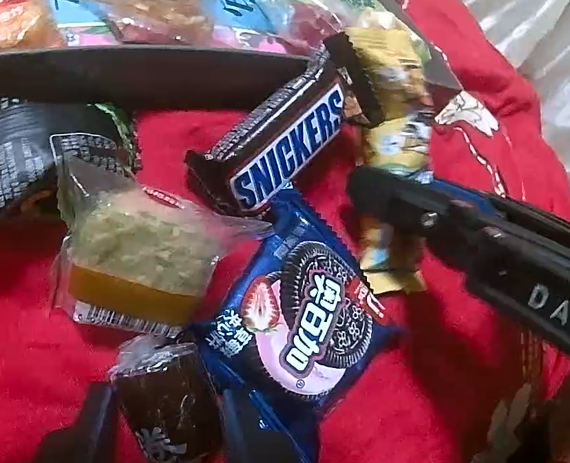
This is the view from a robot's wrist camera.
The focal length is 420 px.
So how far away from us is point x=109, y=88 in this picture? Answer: About 12.6 centimeters.
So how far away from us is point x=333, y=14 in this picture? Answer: About 18.6 centimeters.
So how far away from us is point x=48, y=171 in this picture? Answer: About 9.1 centimeters.
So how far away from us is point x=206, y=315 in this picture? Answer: About 11.6 centimeters.
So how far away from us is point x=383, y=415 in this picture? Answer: About 14.4 centimeters.
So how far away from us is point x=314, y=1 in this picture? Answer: About 18.4 centimeters.
